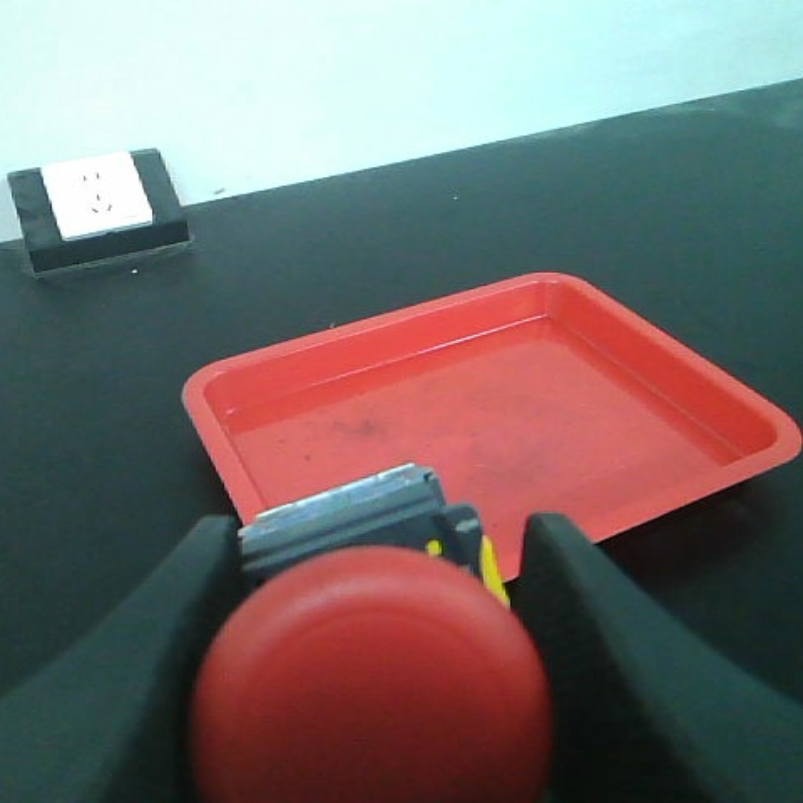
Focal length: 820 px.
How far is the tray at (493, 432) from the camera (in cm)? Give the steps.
Actual size ~ 33.1 cm
Edge pixels: (234, 505), (719, 369)
Size in pixels = sqrt((719 - 234)**2 + (505 - 369)**2) = 504 px
Distance from the camera = focal length * actual size / size in pixels = 820 * 33.1 / 504 = 53.9 cm
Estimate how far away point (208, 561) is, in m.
0.101
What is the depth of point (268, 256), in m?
0.796
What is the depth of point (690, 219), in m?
0.834
